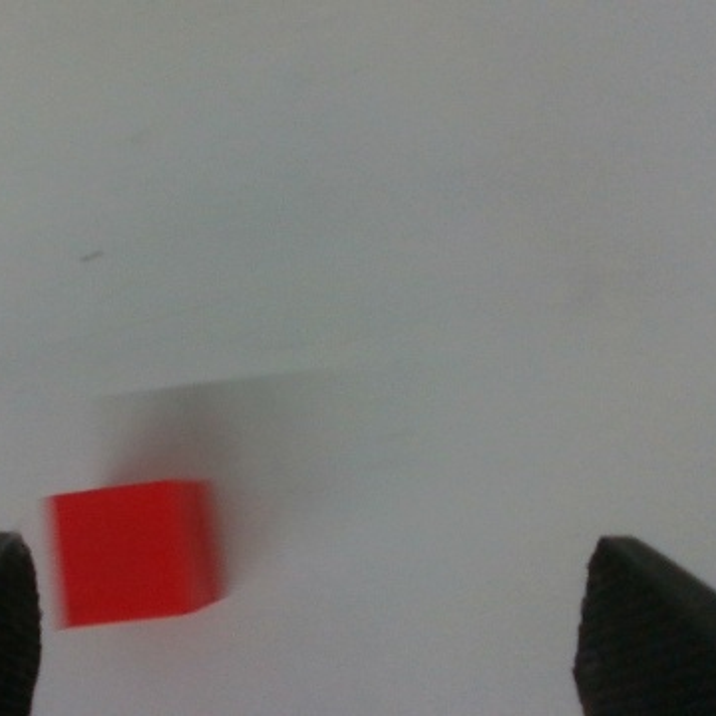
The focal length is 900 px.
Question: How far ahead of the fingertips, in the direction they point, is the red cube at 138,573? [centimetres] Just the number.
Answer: 17.7

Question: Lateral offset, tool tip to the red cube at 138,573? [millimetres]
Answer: 50 to the left

